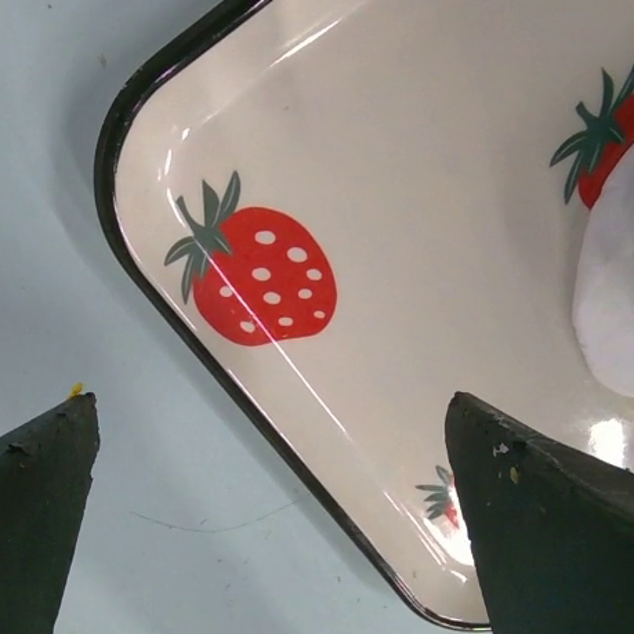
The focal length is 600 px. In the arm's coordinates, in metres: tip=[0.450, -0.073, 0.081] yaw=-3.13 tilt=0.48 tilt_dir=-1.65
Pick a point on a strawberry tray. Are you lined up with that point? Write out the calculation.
Strawberry tray: at (343, 213)
Spot straight below the gripper: (264, 318)
Gap right in the image ≈ 0.026 m
Gap up in the image ≈ 0.036 m
Image right, in the arm's axes = (cos(yaw), sin(yaw)) = (cos(-3.13), sin(-3.13)) = (-1.000, -0.012)
Image up, in the arm's axes = (-sin(yaw), cos(yaw)) = (0.012, -1.000)
Move = gap right × image right + gap up × image up = 0.026 × (-1.000, -0.012) + 0.036 × (0.012, -1.000) = (-0.026, -0.036) m
Target = tip + move = (0.450, -0.073) + (-0.026, -0.036) = (0.424, -0.109) m
Distance to move = √((-0.026)² + (-0.036)²) = 0.044 m
Lined up (within 0.02 m)? 0.044 ≥ 0.02, so no
